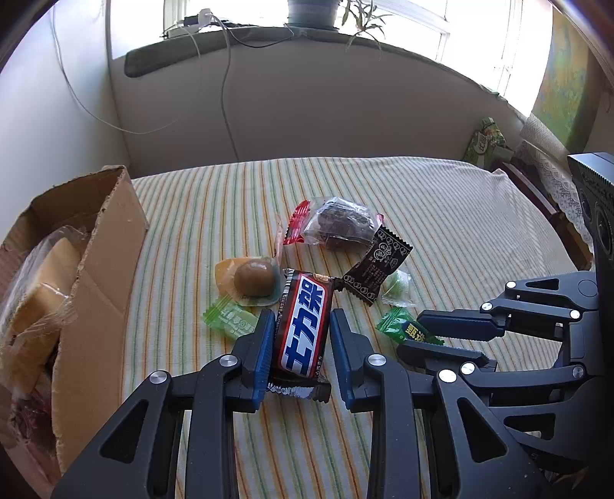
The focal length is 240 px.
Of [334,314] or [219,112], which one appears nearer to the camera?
[334,314]

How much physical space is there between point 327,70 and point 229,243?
520mm

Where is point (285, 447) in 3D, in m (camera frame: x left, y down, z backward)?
(0.009, 0.099, -0.092)

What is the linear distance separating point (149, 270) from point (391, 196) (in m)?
0.238

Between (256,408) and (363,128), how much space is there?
0.685m

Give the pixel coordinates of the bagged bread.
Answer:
(35, 307)

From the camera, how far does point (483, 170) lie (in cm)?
31.1

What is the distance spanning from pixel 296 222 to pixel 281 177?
0.284ft

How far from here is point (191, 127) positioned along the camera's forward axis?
475 mm

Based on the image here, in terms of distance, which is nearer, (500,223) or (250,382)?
(250,382)

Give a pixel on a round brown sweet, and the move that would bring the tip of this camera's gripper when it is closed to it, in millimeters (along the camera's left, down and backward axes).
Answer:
[253, 278], offset (30, -20, -14)

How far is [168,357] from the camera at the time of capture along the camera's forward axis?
0.385 ft

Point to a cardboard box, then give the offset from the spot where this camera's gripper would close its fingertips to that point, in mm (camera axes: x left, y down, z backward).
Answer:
(100, 276), offset (116, -22, 32)

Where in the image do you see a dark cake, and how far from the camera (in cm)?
(338, 227), 16.3 cm

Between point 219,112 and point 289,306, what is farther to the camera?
point 219,112

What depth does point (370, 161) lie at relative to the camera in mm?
275

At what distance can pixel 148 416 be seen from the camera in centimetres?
4.6

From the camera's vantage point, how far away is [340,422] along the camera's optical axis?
103 mm

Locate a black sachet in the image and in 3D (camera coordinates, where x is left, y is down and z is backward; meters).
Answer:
[378,275], at (-0.051, 0.013, -0.153)

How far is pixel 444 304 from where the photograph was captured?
6.17 inches

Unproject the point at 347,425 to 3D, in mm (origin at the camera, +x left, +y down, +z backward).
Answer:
(-24, 92, -102)

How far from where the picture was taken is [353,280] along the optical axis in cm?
16.0
